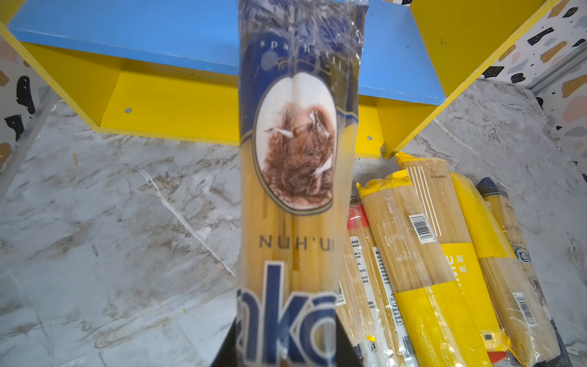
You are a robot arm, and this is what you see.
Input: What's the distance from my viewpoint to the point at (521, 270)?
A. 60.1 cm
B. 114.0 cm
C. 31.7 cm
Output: C. 31.7 cm
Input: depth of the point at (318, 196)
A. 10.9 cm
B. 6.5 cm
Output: B. 6.5 cm
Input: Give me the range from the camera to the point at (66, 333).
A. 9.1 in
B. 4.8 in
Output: A. 9.1 in
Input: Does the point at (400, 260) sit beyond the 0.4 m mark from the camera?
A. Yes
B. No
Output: B. No
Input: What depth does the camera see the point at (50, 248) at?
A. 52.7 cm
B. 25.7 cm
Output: B. 25.7 cm
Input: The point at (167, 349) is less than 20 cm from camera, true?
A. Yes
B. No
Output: B. No
